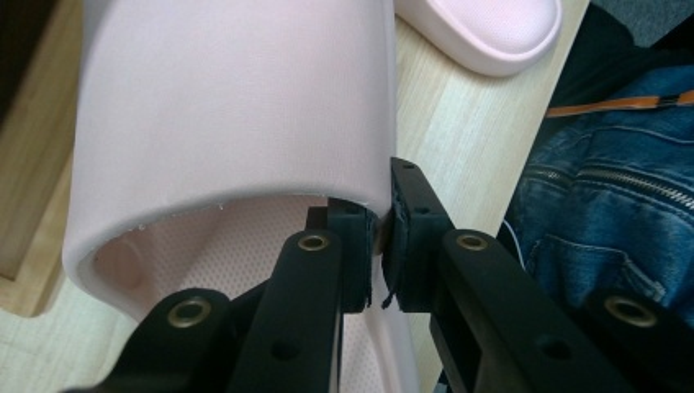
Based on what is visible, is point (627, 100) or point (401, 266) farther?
point (627, 100)

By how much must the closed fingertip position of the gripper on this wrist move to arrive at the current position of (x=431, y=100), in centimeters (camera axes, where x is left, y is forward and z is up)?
(-5.6, 16.8, 7.8)

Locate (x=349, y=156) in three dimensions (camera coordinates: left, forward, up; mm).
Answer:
(-1, 98, 11)

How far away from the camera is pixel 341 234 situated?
0.299ft

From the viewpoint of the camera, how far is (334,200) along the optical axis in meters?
0.097

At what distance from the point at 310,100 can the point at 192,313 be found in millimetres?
61

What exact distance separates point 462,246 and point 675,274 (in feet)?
0.677

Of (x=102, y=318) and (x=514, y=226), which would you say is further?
(x=514, y=226)

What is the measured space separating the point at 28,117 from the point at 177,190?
26.3 centimetres

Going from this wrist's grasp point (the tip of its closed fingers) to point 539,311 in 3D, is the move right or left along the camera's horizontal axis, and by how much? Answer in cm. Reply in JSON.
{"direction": "right", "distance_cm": 2.2}

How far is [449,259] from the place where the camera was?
0.075 meters

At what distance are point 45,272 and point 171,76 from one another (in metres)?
0.248

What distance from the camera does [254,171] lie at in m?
0.089

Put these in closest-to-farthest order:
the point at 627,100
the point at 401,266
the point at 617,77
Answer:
the point at 401,266
the point at 627,100
the point at 617,77

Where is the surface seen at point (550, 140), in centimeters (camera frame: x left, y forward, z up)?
(-18.4, 32.0, 5.1)

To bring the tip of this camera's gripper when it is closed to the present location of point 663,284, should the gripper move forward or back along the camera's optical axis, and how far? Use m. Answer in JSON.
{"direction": "forward", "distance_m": 0.094}

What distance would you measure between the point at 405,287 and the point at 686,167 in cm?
23.1

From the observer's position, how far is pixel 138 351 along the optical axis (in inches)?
2.09

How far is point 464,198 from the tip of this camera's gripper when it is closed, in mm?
187

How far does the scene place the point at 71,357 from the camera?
0.263 metres

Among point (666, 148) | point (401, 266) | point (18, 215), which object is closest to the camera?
point (401, 266)

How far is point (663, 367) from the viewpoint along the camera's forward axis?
5.1 cm

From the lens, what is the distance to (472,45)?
25.7cm

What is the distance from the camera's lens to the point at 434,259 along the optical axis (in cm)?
8.8

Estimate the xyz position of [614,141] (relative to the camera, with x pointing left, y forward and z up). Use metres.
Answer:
(-0.203, 0.267, 0.042)

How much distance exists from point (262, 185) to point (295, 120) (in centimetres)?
2.0
